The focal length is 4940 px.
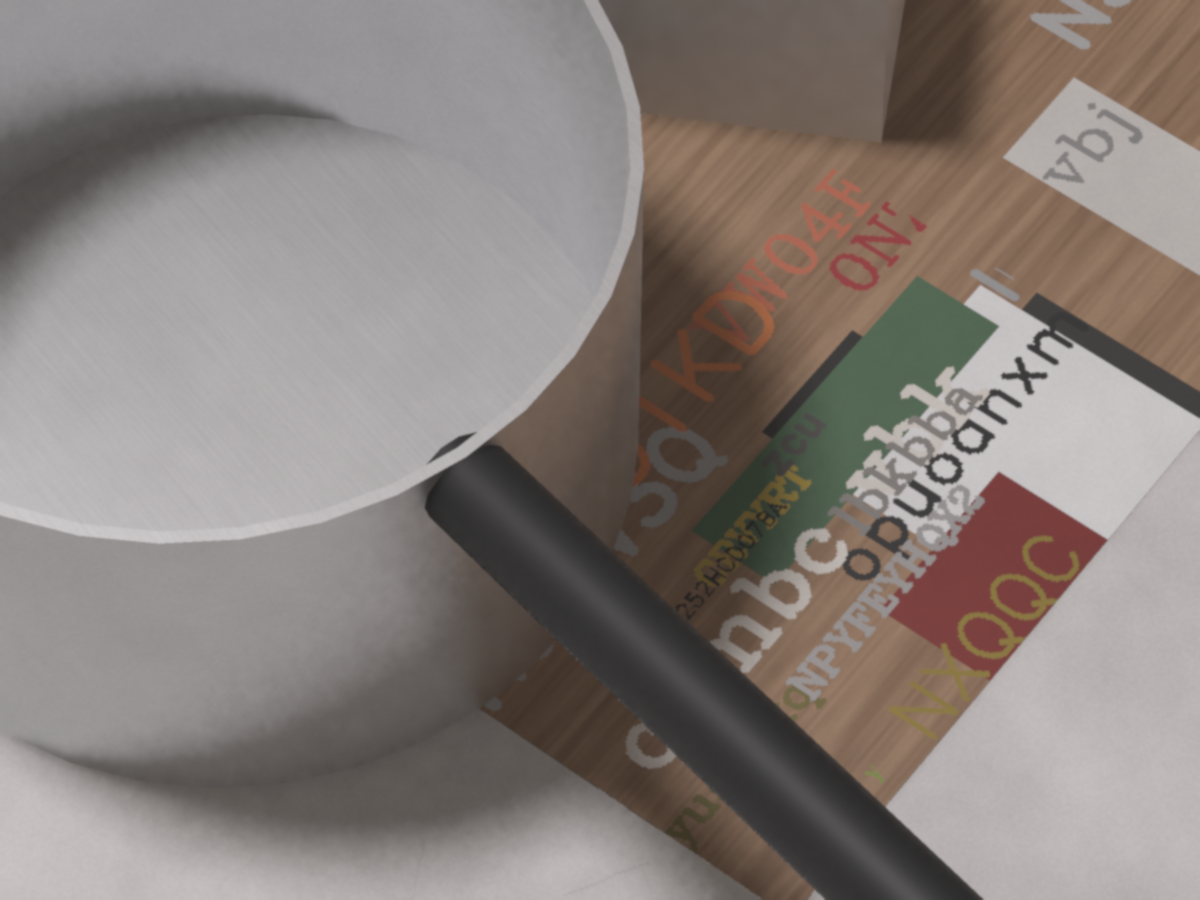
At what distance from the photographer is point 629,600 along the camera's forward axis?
1.03m

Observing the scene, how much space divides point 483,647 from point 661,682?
127 millimetres

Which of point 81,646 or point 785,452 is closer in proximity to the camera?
point 81,646

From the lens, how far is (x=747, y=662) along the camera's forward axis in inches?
45.93

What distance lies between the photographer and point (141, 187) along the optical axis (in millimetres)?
1239

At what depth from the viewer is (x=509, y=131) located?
3.974 ft

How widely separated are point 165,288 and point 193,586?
0.17 metres

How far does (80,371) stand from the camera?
1210mm

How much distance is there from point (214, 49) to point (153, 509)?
0.397 ft

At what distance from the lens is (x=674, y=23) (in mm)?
1218

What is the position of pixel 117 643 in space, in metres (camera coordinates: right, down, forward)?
(-0.107, 0.043, 1.095)

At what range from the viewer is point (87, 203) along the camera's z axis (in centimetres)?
123.7

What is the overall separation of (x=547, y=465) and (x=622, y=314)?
0.04m

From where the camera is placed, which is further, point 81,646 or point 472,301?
point 472,301

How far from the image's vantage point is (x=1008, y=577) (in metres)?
1.18

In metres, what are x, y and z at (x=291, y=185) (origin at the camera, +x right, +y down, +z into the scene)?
(-0.077, -0.066, 1.238)

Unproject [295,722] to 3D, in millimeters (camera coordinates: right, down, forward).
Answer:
(-70, 62, 1128)

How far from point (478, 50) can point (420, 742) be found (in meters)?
0.17

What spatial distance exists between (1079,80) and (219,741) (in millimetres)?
291

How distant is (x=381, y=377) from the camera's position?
1207 millimetres
